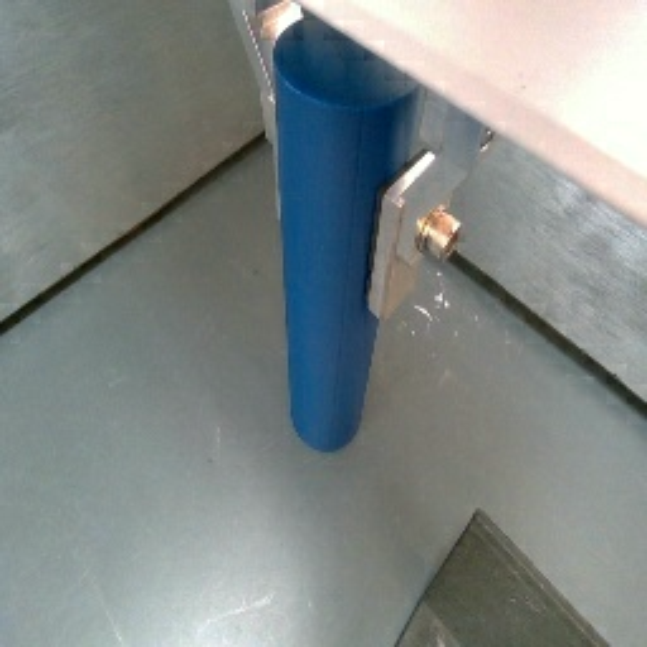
Depth of point <29, 390> from the viewer? Use mm.
Estimated at 224 millimeters.
Estimate the true distance between point <329, 276> and point <29, 390>. Use mm.
About 193 millimeters.
which is nearer, point <228, 259> or point <256, 433>
Point <256, 433>, I think.
Is point <552, 117> nearer to the point the photo was taken from than point <299, 582>?
Yes
Is point <274, 243> or is point <329, 276> the farther one from the camera?
I think point <274, 243>.
Next, the distance between point <299, 582> and point <228, 259>. Use mm.
Roughly 162 millimeters in a straight line.
Measure how far point <552, 117> and point <256, 433> are from each other. Use mm.
Just about 182 millimeters.
